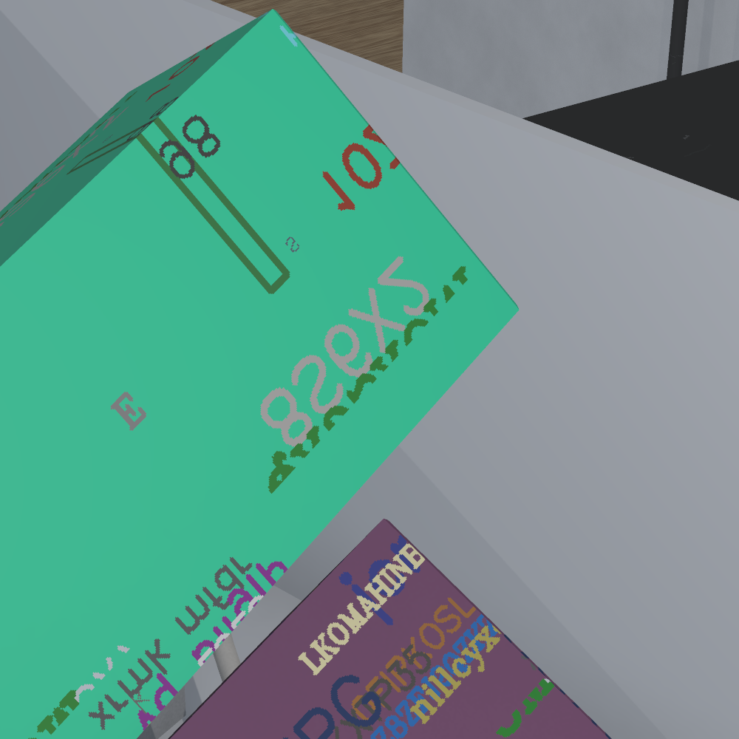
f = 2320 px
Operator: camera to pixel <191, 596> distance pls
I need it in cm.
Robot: ~40 cm.
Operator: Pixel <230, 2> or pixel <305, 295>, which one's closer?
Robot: Pixel <305, 295>.
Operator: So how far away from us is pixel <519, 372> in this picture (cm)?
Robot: ~54 cm.
